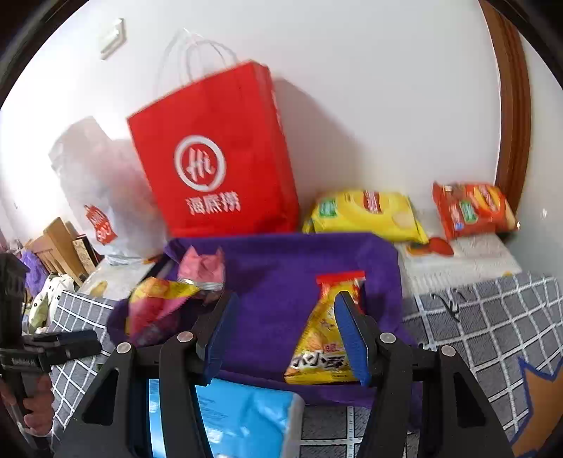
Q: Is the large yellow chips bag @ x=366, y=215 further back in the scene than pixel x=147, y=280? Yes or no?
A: Yes.
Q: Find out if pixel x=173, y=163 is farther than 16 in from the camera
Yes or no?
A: No.
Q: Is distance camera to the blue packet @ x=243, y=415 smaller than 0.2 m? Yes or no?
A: Yes.
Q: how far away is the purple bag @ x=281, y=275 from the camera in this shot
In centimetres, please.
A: The camera is 28 cm from the purple bag @ x=281, y=275.
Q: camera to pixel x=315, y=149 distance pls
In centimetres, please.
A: Around 35 cm.
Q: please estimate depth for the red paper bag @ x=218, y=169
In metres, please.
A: Close to 0.28 m.
